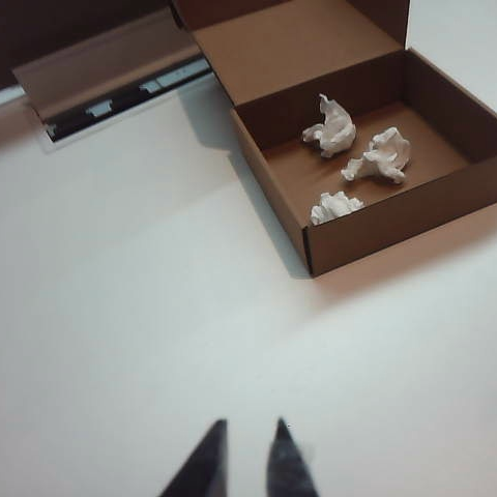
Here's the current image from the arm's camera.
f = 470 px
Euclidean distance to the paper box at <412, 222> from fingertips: 0.328 m
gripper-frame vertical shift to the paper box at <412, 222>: down by 0.093 m
